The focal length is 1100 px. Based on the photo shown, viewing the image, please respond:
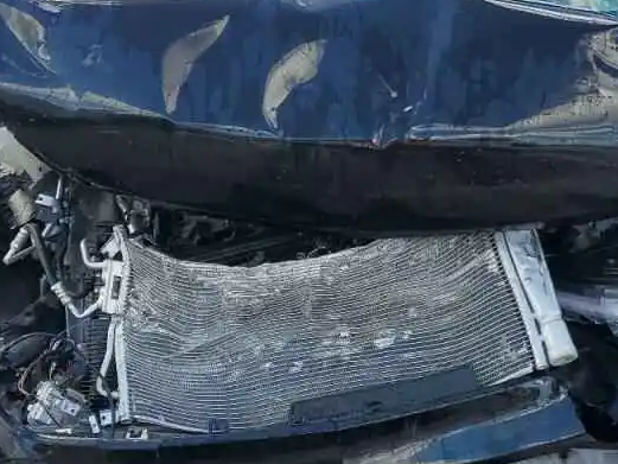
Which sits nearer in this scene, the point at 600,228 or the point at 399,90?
the point at 399,90

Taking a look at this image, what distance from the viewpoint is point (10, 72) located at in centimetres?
235

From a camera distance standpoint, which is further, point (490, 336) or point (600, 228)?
point (600, 228)

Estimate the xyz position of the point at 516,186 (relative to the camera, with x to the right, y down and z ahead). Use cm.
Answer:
(41, -9, 217)

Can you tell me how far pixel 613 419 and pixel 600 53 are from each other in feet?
2.44

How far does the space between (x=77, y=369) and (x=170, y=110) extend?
1.88 ft

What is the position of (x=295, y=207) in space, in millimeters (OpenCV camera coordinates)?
(-25, -49, 2214)

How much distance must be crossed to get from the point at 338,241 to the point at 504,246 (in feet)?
1.25

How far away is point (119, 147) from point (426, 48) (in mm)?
650

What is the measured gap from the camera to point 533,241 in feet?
7.56

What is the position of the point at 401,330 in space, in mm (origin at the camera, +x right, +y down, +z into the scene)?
(188, 200, 2221)

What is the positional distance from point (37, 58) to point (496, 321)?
1.09 m

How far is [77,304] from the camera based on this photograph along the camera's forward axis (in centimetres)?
246

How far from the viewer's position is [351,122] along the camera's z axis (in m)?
2.13

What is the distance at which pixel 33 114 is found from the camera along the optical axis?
2.32m

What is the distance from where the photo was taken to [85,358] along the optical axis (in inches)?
91.4

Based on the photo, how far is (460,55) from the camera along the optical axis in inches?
85.8

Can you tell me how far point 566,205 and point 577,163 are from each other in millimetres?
91

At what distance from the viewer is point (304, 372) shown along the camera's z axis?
2164 mm

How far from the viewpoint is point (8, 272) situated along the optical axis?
9.07ft
